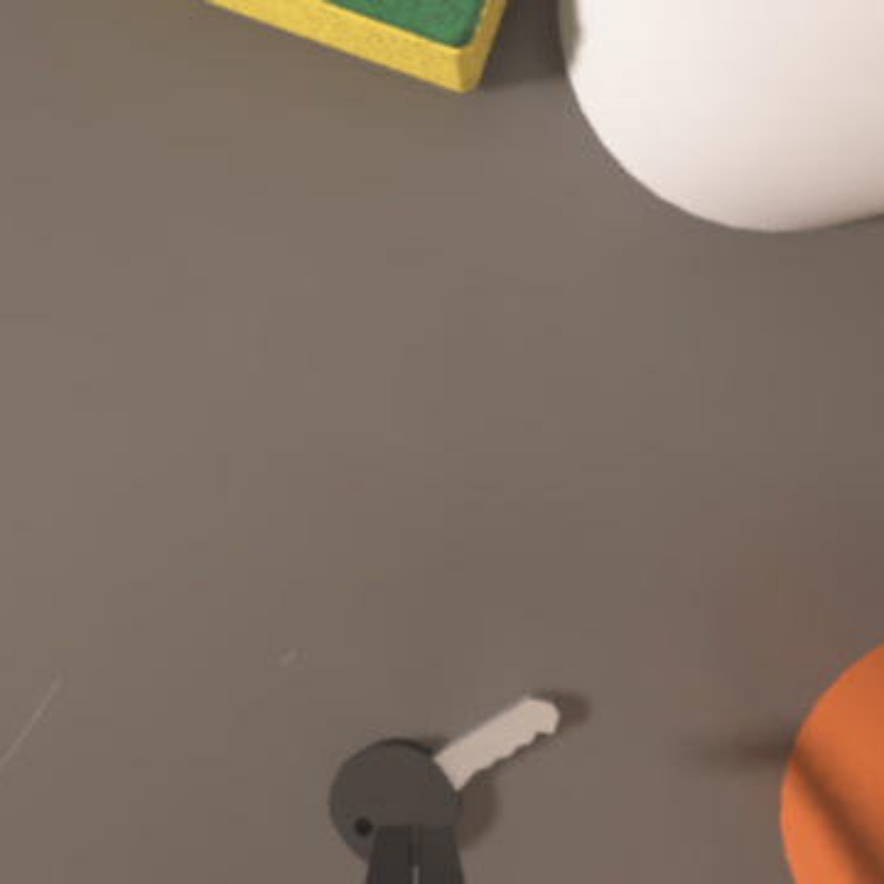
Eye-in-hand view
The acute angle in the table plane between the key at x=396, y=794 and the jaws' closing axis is 34°.
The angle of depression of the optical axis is 81°.
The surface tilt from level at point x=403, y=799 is 0°.
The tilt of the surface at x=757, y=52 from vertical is 0°.
